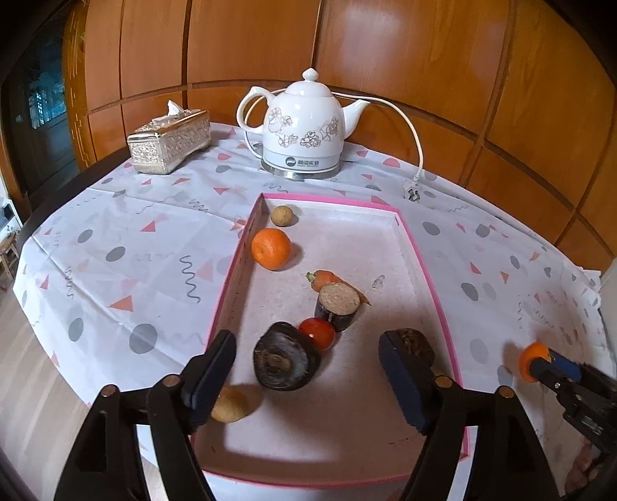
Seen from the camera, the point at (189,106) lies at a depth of 50 cm.
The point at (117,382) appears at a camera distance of 13 cm.
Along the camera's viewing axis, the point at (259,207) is 28 cm out.
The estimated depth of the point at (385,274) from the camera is 25 cm.
